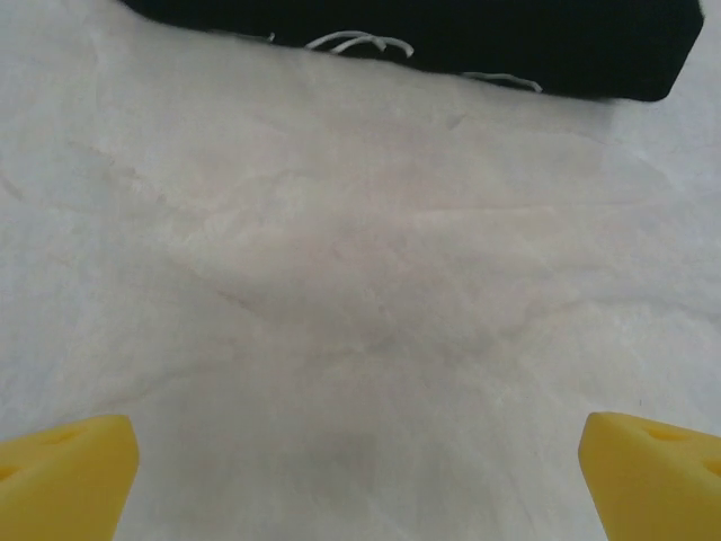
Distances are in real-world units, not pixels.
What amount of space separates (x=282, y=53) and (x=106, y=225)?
0.118m

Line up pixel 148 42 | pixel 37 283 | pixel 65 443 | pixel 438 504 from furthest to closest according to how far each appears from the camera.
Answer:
pixel 148 42 > pixel 37 283 > pixel 438 504 > pixel 65 443

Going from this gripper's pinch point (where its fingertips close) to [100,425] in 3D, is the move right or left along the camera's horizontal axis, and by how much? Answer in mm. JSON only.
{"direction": "left", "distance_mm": 49}

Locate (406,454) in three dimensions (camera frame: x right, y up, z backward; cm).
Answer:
(1.7, -6.1, -14.7)

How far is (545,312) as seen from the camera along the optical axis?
0.170 metres

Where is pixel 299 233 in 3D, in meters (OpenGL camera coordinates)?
(-0.022, 0.015, -0.178)

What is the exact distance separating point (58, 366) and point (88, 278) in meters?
0.033

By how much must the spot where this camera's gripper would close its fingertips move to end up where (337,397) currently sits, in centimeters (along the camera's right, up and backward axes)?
(-0.7, -0.8, -6.1)

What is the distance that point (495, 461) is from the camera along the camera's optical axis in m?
0.148

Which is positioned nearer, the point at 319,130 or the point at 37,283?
the point at 37,283

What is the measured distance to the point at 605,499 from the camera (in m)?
0.086

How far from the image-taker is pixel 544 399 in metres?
0.157

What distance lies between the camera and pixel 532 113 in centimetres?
21.2

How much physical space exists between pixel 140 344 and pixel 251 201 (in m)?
0.070

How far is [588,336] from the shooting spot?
0.549ft

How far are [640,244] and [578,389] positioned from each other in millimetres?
72

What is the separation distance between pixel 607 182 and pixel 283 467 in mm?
181

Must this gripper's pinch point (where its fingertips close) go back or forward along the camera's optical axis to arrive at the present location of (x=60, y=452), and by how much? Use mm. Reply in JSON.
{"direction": "back", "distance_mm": 19}

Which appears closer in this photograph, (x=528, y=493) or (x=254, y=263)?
(x=528, y=493)

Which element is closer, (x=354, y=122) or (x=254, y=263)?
(x=254, y=263)

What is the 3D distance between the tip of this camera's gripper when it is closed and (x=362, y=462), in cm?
5.9

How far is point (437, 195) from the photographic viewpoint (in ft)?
0.621

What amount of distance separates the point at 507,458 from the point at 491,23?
177 mm

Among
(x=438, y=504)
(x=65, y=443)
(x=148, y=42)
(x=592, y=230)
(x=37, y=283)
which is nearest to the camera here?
(x=65, y=443)

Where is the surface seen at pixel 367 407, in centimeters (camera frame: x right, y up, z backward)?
(0.5, -4.7, -15.3)

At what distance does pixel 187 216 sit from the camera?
0.179 m

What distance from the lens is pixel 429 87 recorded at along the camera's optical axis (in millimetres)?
214
